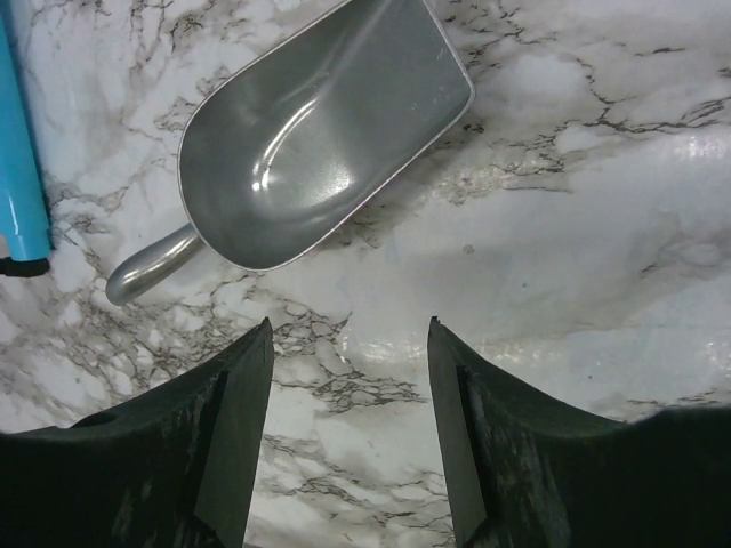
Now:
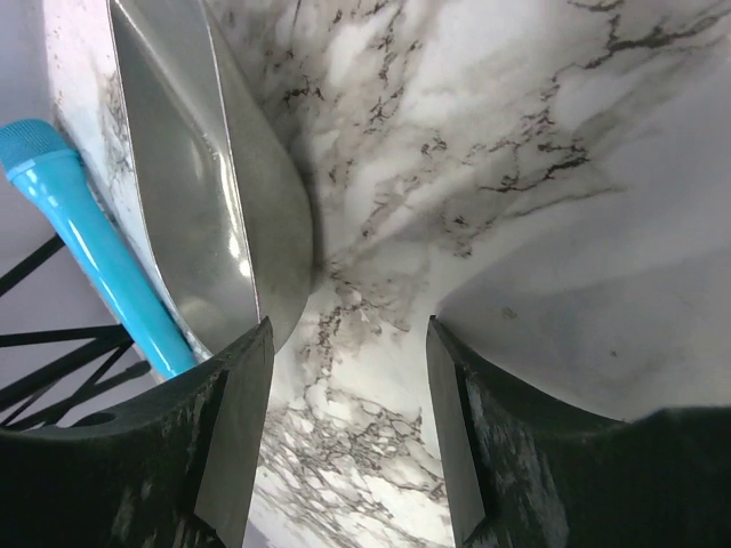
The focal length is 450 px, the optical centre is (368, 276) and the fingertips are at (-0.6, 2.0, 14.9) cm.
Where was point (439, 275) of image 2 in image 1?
[429, 212]
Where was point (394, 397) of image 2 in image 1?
[328, 302]
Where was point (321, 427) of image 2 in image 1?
[216, 325]
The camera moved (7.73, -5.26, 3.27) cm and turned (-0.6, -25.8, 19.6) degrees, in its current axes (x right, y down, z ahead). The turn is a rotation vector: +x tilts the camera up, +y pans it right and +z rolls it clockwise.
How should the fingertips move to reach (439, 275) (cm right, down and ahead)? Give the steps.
Match in image 1: (429, 212)
Lens distortion: small
Corrected for the turn = (429, 212) rotated by (0.6, 25.8, -19.6) degrees = (628, 137)
Shift in x = 628 − 439 = 189 px
Pixels from centre = 628 − 368 = 260 px
Depth = (focal length × move right − pixels from centre × move ahead) / shift = (450 × 7.73 − 260 × 3.27) / 189 = (3478.5 − 850.2) / 189 = 2628.3 / 189 = 13.9 cm
Right of the camera = (x − centre x) × depth / focal length = (439 − 368) × 13.9 / 450 = 2.2 cm
Down from the camera = (y − centre y) × depth / focal length = (275 − 276) × 13.9 / 450 = 0.0 cm
Offset = (right, down, depth) − fingertips = (2.2, 0.0, 13.9) − (-0.6, 2.0, 14.9) = (2.8, -2.0, -1.0) cm
Between the fingers? no
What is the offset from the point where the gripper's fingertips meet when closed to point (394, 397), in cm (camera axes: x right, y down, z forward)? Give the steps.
Match in image 1: (328, 302)
Lens distortion: small
Corrected for the turn = (328, 302) rotated by (0.6, 25.8, -19.6) degrees = (545, 275)
Shift in x = 545 − 394 = 151 px
Pixels from centre = 545 − 368 = 177 px
Depth = (focal length × move right − pixels from centre × move ahead) / shift = (450 × 7.73 − 177 × 3.27) / 151 = (3478.5 − 578.79) / 151 = 2899.71 / 151 = 19.2 cm
Right of the camera = (x − centre x) × depth / focal length = (394 − 368) × 19.2 / 450 = 1.1 cm
Down from the camera = (y − centre y) × depth / focal length = (397 − 276) × 19.2 / 450 = 5.2 cm
Offset = (right, down, depth) − fingertips = (1.1, 5.2, 19.2) − (-0.6, 2.0, 14.9) = (1.7, 3.2, 4.3) cm
Between the fingers? no
